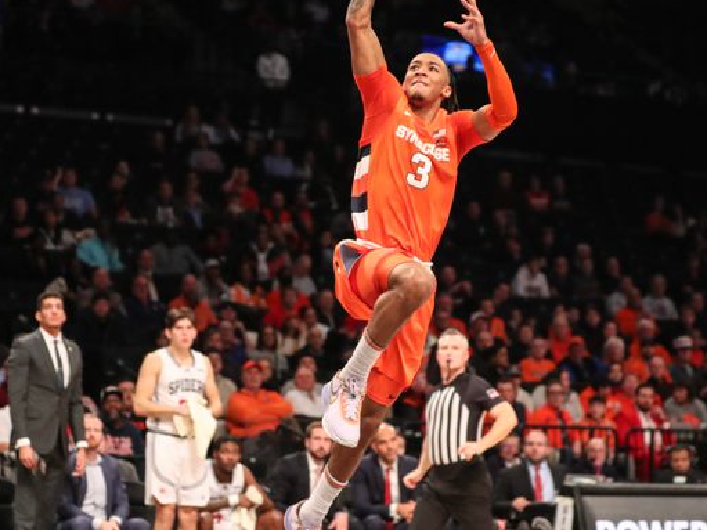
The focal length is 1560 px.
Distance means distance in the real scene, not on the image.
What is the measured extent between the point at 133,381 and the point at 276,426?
5.85ft

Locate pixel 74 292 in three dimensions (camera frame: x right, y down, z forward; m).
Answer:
(-3.09, 0.31, 17.16)

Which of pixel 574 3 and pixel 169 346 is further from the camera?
pixel 574 3

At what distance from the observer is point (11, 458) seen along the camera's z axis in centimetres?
1295

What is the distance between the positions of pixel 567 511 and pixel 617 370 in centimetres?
393

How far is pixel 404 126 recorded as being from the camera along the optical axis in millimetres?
8166

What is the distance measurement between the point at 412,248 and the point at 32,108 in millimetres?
15087

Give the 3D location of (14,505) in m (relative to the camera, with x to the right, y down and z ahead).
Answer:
(-2.63, 1.87, 12.05)

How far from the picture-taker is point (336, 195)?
851 inches

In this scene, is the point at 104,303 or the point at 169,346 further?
the point at 104,303

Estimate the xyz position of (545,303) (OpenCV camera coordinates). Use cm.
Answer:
(254, 51, 2060)

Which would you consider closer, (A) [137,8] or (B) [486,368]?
(B) [486,368]

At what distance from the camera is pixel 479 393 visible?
40.8 ft

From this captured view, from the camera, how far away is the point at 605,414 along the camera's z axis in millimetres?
16697

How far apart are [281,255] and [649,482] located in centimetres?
546

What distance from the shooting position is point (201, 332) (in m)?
16.6

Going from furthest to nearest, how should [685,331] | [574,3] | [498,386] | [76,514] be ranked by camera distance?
1. [574,3]
2. [685,331]
3. [498,386]
4. [76,514]

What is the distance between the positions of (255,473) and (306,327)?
329 cm

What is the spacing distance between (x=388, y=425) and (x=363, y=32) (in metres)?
6.65

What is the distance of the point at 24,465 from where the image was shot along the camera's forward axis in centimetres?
1179

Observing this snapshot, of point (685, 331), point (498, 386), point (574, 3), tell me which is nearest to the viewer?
point (498, 386)

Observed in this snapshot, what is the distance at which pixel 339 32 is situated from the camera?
25660 millimetres

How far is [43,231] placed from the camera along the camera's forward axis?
58.7 ft
